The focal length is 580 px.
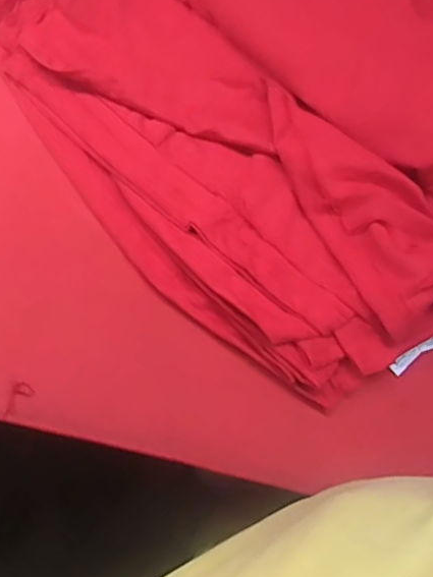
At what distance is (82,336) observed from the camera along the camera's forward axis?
0.527 meters

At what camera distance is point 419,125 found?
0.522 metres

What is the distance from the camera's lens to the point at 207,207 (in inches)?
21.34

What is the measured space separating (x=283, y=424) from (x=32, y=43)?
44.8 centimetres

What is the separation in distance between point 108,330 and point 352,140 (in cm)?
28.3

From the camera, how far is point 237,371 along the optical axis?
51.7cm

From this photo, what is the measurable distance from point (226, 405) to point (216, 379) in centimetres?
2.4

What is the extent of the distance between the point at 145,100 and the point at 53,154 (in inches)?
4.16

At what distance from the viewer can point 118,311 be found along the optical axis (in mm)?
532

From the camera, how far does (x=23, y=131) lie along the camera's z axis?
56.3cm

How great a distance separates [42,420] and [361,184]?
0.345 metres

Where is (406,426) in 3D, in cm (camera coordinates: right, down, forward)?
(16.2, 11.8, 51.6)

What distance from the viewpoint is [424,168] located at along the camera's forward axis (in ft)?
1.668

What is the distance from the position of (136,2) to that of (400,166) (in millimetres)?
327

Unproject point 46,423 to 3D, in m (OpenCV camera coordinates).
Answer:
(-0.146, 0.116, 0.505)

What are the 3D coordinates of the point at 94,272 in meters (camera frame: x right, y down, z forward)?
(-0.114, -0.015, 0.539)

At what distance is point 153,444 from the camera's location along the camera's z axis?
0.504m

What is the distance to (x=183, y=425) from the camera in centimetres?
50.9
